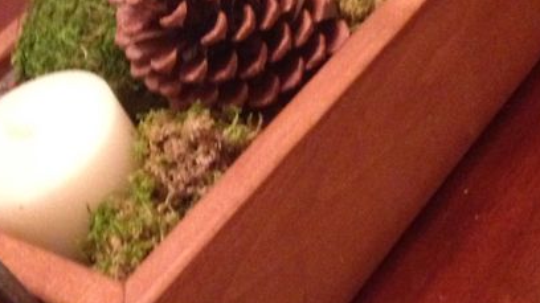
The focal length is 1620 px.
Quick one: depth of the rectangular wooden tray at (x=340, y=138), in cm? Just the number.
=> 68.2
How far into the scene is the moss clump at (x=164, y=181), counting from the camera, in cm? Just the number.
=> 69.0
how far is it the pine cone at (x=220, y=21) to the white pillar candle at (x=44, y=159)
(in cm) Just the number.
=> 9.6
